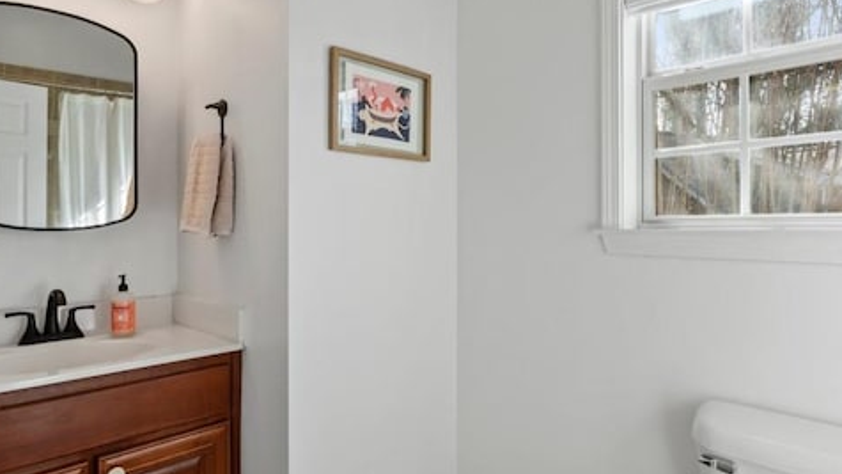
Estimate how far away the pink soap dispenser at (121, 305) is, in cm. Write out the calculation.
Opposite edges: (123, 274), (123, 336)
Real size ≈ 21.1 cm
Size in pixels = 336 - 274 = 62 px
Focal length ≈ 520 px
Depth = focal length * real size / size in pixels = 520 * 21.1 / 62 = 177.0 cm
